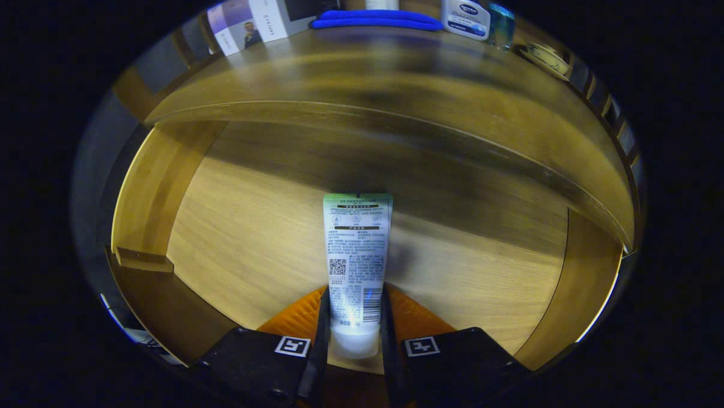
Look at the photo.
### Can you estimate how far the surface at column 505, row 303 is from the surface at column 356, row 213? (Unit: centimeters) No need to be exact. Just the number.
17

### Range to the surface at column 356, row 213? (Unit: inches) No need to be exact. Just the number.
4

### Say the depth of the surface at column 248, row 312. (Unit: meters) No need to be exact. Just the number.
0.14

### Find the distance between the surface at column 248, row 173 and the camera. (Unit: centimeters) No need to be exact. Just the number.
18

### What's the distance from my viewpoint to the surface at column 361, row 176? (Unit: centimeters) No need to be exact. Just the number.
17

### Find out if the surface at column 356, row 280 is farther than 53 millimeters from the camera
Yes.

